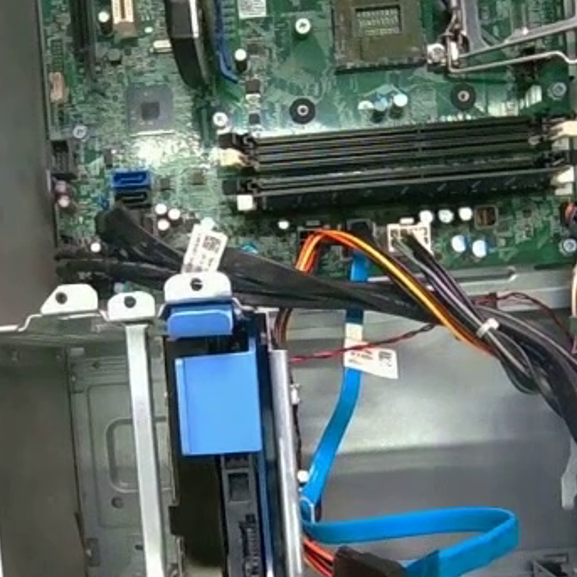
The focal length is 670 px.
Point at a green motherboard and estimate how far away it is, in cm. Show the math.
Location: (315, 47)
Edges: (49, 119), (554, 119)
Span in the image = 554 - 49 = 505 px
Physical span ~ 23.1 cm
Distance from the camera = focal length * physical span / span in the image = 670 * 23.1 / 505 = 30.6 cm
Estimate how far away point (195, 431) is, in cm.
17.7
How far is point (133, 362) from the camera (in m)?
0.18
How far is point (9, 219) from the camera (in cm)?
23.9
